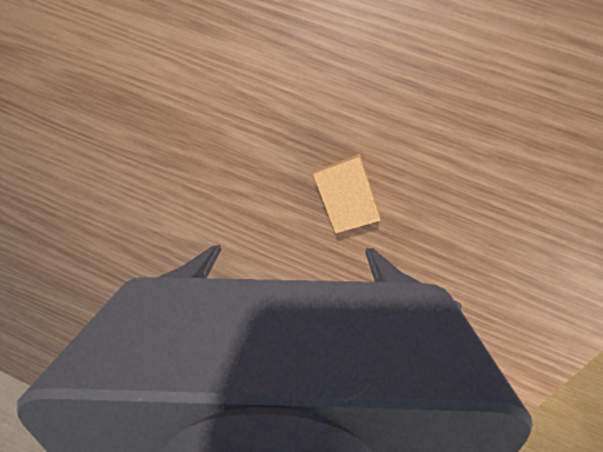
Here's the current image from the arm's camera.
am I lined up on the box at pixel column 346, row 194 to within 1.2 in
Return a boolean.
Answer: false
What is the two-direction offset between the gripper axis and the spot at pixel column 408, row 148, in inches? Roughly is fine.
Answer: 4 in right and 1 in up, then it's aligned.
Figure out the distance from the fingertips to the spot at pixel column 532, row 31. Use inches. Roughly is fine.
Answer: That's about 10 in.
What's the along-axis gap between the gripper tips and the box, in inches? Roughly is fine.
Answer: 4 in forward.
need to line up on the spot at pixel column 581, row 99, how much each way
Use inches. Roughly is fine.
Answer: Adjust 9 in right and 3 in up.
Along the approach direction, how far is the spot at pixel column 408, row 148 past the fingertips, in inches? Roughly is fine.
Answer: 5 in or so.
